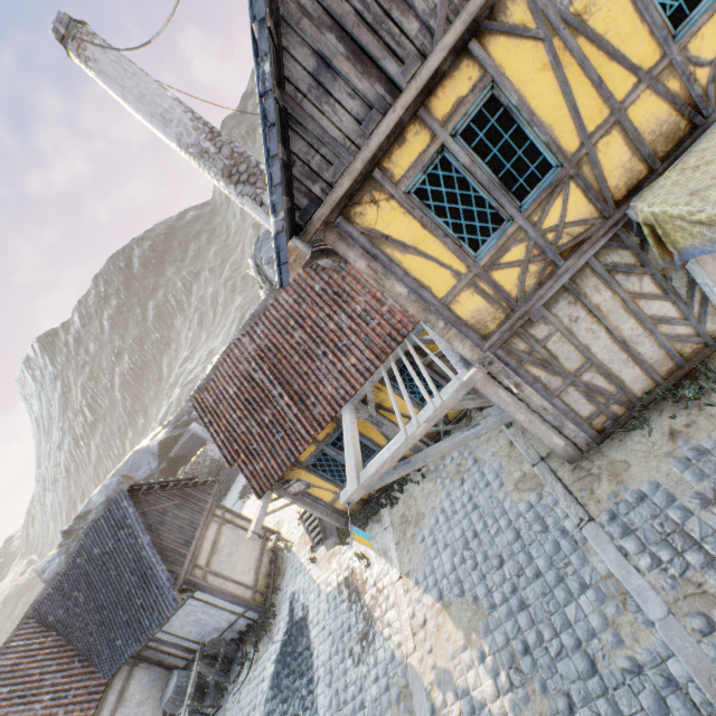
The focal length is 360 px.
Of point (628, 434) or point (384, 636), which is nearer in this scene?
point (628, 434)

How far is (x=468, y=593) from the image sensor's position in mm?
6578

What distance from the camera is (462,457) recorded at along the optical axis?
870cm

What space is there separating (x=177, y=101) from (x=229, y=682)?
1571 centimetres

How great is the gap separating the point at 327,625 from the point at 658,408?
29.0 feet

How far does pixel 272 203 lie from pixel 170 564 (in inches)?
458

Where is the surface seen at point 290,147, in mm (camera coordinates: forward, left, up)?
(3832, 724, 2257)

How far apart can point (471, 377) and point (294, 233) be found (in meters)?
3.21

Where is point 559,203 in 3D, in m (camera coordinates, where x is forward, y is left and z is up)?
(4.54, -2.56, 1.96)

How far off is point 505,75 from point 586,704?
24.9ft

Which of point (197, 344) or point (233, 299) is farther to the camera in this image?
point (197, 344)

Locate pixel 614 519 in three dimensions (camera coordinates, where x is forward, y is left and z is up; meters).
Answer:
(5.40, -3.87, -2.44)

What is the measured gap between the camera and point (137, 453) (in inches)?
1132

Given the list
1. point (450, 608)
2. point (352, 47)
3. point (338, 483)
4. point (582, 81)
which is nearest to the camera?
point (352, 47)

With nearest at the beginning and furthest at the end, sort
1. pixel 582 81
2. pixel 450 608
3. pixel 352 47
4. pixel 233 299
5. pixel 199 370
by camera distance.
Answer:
pixel 352 47 < pixel 582 81 < pixel 450 608 < pixel 199 370 < pixel 233 299

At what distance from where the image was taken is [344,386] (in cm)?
866

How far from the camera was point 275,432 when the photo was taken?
951cm

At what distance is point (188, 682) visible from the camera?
11359 millimetres

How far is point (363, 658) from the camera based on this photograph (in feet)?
25.0

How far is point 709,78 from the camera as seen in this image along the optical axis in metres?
4.11

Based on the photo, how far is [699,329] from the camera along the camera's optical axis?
17.9 ft

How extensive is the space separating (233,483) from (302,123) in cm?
2506

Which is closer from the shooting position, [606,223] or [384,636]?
[606,223]
